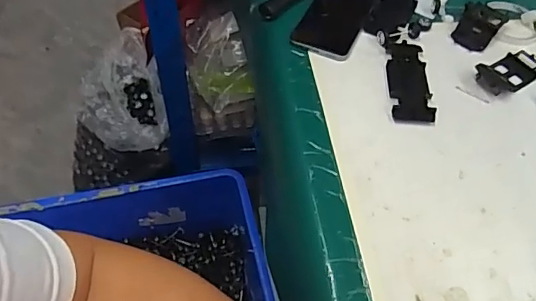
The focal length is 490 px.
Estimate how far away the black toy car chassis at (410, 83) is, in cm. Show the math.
Opposite edges: (403, 41), (415, 124)
Real size ≈ 9.8 cm
Apparent size = √((415 − 403)² + (124 − 41)²) = 84 px
Distance from the camera = focal length × real size / apparent size = 490 × 9.8 / 84 = 57.2 cm
